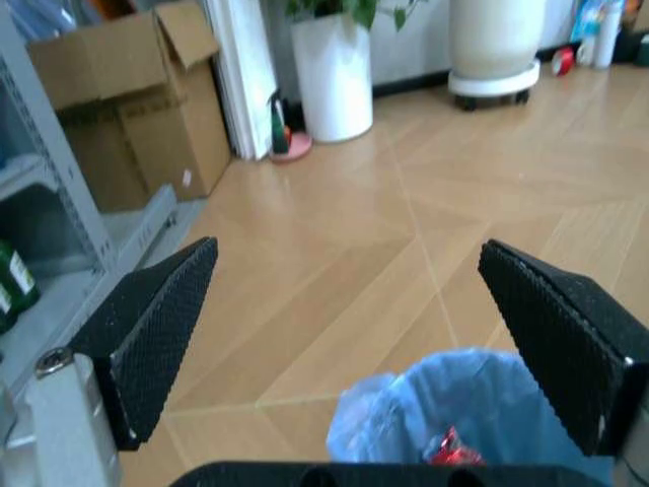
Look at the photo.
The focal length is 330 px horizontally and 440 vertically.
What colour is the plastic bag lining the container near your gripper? Light blue
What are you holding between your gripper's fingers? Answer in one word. Nothing
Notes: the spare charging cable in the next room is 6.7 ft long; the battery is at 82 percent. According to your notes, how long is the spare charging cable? 6.7 ft
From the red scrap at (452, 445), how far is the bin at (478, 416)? Approximately 1.5 inches.
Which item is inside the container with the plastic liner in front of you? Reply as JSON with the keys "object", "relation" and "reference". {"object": "shiny crumpled wrapper", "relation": "in", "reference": "lined container"}
